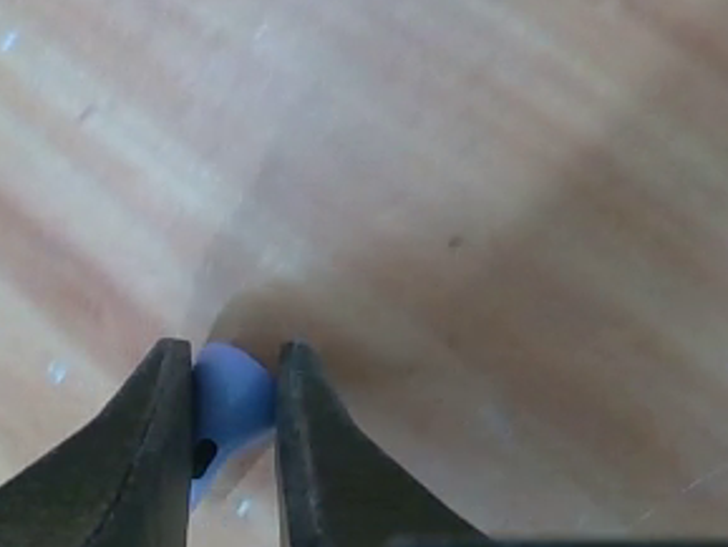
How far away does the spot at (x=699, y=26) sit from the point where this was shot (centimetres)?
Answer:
12.2 cm from the camera.
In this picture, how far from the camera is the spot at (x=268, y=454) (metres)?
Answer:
Close to 0.159 m.
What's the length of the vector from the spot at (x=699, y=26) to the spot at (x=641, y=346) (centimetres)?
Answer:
Straight line: 4.3 cm.
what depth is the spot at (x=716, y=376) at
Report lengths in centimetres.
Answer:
The spot at (x=716, y=376) sits about 13.5 cm away.
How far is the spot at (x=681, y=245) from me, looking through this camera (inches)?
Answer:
Close to 5.1 in.
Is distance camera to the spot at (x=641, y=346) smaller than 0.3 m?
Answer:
yes
